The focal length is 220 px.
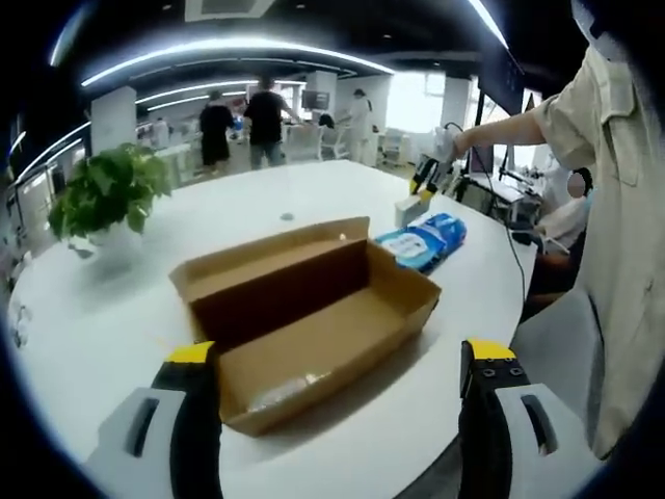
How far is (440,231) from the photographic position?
496mm

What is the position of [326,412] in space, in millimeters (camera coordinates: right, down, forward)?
(-16, 192, 203)

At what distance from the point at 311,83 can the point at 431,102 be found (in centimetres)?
333.3

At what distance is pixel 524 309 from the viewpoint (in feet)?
1.17

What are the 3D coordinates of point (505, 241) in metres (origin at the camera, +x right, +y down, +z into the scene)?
(0.561, -0.020, 0.595)

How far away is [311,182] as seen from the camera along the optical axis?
87.5 cm

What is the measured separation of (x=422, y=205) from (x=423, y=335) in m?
0.35

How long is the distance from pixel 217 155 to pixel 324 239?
2.54 m

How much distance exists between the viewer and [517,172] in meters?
1.44

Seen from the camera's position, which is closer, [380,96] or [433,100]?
[433,100]

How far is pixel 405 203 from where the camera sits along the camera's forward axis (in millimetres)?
516

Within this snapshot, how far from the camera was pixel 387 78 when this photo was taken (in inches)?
176.88

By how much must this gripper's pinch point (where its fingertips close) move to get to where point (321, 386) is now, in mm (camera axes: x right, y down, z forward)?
(-15, 78, 49)

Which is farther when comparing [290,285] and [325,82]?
[325,82]

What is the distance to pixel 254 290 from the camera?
26.5cm

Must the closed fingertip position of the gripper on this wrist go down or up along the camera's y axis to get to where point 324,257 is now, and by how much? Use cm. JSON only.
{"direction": "up", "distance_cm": 3.6}

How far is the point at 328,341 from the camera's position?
28.8cm

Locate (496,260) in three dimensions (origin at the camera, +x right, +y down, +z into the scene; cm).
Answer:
(43.0, 3.6, 49.7)

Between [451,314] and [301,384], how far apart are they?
277mm

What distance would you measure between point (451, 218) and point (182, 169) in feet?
11.31

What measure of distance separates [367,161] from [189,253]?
414.5cm

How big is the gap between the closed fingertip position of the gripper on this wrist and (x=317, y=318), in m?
0.21

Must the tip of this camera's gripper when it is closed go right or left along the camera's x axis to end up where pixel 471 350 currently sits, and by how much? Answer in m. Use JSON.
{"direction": "right", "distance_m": 0.070}

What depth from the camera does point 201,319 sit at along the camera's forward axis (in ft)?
0.74

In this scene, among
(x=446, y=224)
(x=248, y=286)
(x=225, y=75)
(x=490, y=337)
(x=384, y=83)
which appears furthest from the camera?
(x=384, y=83)

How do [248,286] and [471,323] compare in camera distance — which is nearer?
[248,286]

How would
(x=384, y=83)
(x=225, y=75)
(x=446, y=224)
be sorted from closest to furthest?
(x=446, y=224)
(x=225, y=75)
(x=384, y=83)
